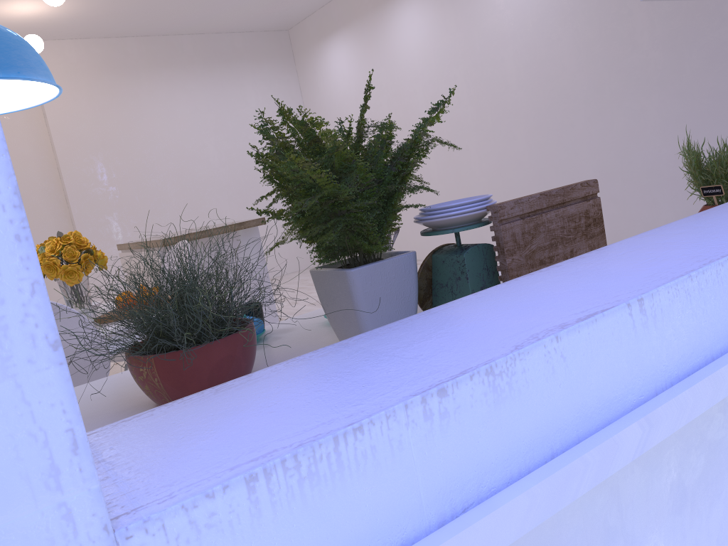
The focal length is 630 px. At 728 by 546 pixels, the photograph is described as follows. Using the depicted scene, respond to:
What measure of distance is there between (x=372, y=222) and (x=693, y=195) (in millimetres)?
3715

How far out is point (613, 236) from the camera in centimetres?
474

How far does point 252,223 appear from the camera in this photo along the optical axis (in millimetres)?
3888

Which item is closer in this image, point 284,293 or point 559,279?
point 559,279

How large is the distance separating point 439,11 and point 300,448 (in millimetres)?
5868

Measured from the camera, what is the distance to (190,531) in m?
0.32

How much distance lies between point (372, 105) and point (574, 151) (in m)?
2.62

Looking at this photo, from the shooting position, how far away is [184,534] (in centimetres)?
32

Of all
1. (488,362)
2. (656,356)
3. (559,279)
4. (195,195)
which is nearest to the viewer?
(488,362)

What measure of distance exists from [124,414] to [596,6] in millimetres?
4406

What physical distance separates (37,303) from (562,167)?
16.6 feet

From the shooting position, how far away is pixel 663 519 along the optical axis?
91 centimetres

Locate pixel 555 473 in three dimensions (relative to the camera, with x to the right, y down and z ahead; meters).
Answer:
(0.13, 0.14, 0.44)

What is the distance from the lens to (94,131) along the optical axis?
658 cm

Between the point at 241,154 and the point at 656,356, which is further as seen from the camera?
the point at 241,154

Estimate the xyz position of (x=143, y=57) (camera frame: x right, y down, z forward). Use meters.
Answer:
(-2.39, -2.34, 6.85)

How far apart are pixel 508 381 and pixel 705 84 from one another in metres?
4.24

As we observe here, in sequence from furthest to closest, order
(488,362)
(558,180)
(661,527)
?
(558,180) > (661,527) > (488,362)

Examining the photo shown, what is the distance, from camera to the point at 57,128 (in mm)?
6391

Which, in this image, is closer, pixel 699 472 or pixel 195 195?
pixel 699 472

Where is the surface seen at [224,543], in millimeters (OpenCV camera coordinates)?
(-72, 140, 327)

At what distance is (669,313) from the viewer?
1.80ft

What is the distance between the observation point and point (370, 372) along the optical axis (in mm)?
463
